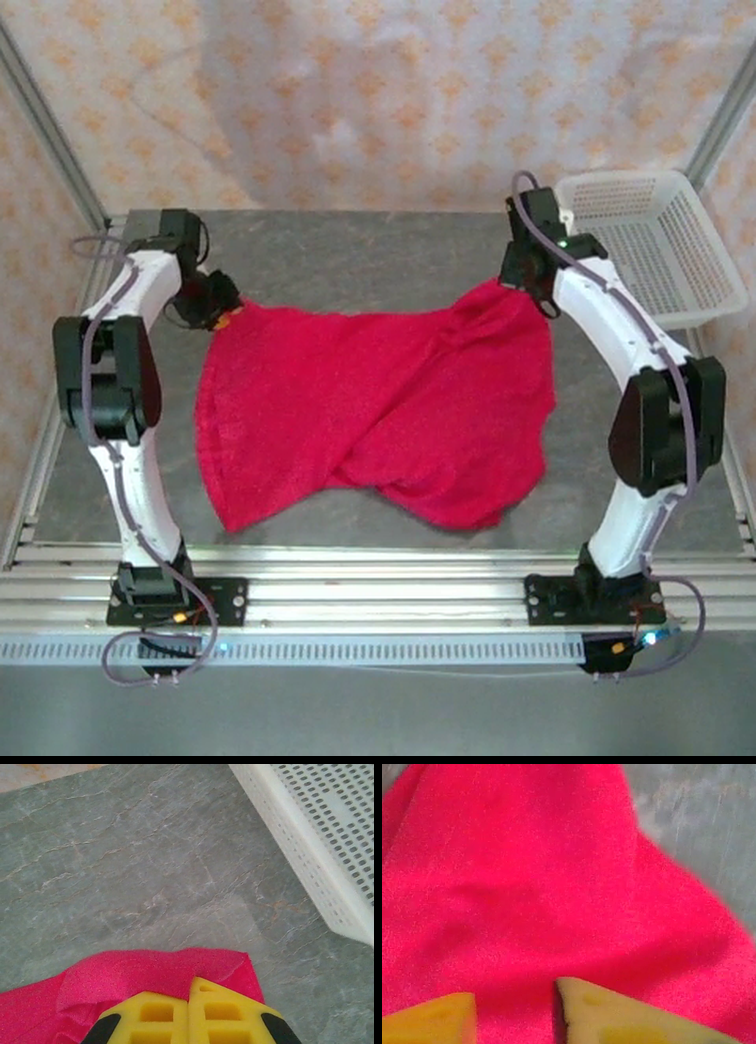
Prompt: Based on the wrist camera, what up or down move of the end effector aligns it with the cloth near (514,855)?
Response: 0.8 centimetres up.

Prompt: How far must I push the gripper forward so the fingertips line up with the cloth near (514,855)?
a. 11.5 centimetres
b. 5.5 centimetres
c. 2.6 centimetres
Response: b

